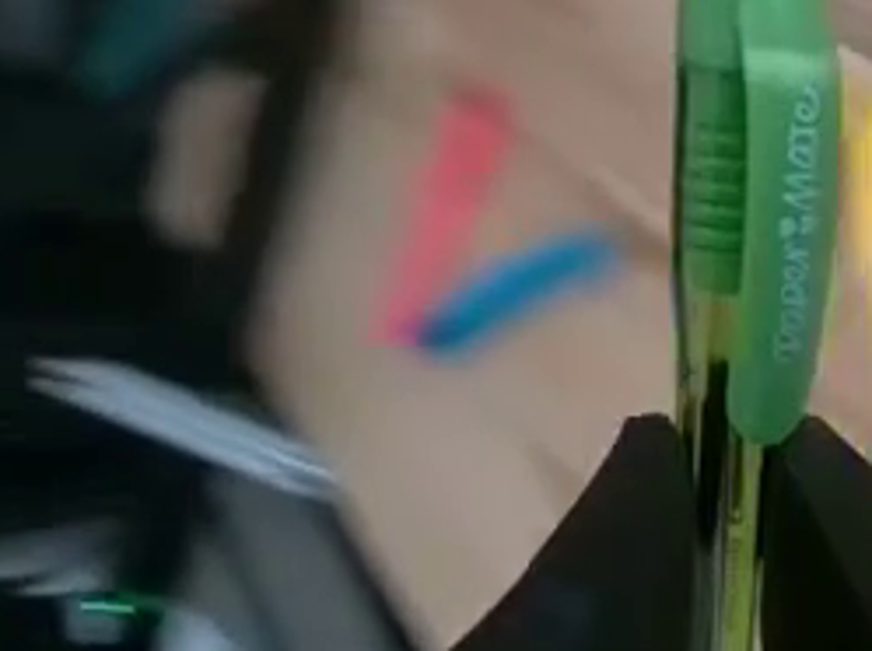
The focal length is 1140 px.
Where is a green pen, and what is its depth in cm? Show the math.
Location: (761, 71)
Edge pixels: (677, 259), (828, 265)
Size in the image = √((828 - 677)² + (265 - 259)²) = 151 px
Physical size ≈ 1.2 cm
Distance from the camera = focal length · physical size / size in the image = 1140 · 1.2 / 151 = 9.1 cm
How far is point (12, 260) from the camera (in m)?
0.591
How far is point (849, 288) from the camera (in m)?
0.335
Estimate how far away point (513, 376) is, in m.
0.461
